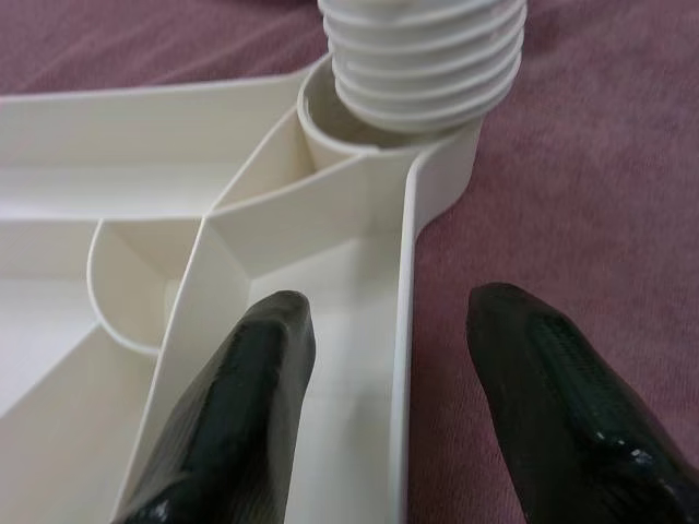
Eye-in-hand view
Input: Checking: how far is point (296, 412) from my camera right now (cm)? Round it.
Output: 8 cm
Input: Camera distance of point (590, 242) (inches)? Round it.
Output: 6 in
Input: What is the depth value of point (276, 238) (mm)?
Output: 154 mm
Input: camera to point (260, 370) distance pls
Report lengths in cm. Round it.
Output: 6 cm
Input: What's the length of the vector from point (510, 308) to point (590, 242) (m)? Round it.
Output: 0.08 m
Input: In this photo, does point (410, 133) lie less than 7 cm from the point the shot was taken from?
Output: no
